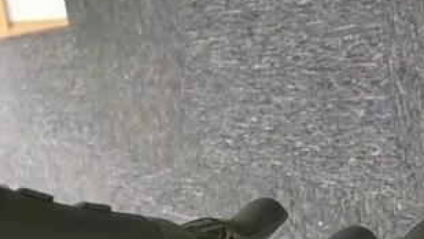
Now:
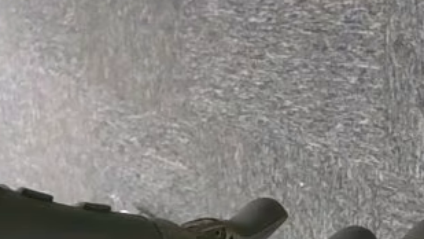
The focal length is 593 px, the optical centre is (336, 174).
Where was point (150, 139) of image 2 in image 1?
[166, 197]
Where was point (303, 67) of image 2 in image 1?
[311, 107]
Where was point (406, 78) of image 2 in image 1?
[414, 104]
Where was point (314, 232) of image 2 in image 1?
out of view
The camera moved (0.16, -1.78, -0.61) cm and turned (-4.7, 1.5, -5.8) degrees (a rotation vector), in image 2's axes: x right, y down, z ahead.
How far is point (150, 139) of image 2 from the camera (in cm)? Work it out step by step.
Same point in image 1: (166, 197)
Lens distortion: small
With the camera's turn undone = (166, 197) rotated by (4.7, -1.5, 5.8) degrees = (150, 130)
Parallax in y = 130 − 139 = -9 px, too small to triangulate
Estimated depth ≈ 119.2 cm
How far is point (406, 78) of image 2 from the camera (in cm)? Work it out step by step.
Same point in image 1: (414, 104)
Lens distortion: small
With the camera's turn undone = (414, 104) rotated by (4.7, -1.5, 5.8) degrees = (408, 62)
Parallax in y = 62 − 78 = -16 px
Pixels from centre = 62 − 174 = -112 px
Depth = (focal length × move down − pixels from centre × move ahead) ÷ parallax = (593 × (-1.78) − (-112) × (-0.61)) ÷ (-16) = (-1055.54 − 68.32) ÷ (-16) = -1123.86 ÷ (-16) = 70.2 cm
